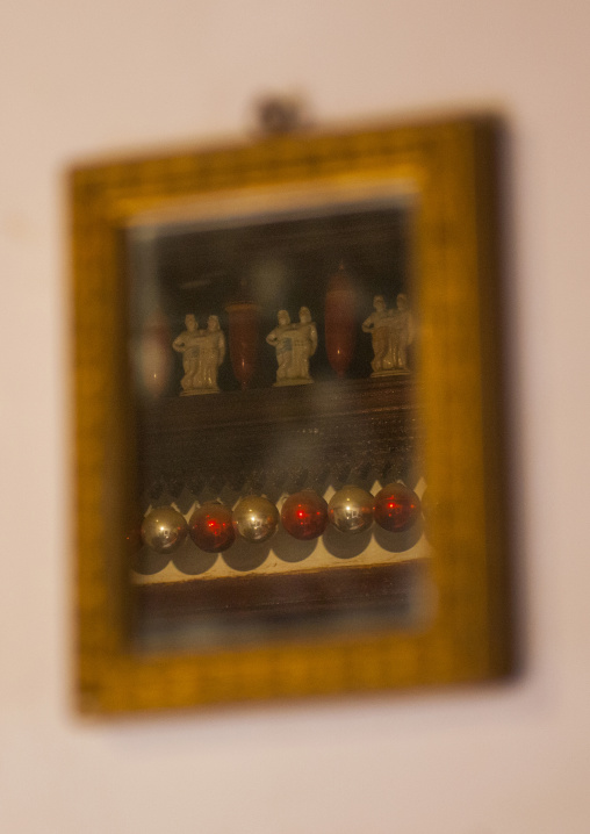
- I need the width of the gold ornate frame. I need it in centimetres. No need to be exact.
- about 22 centimetres
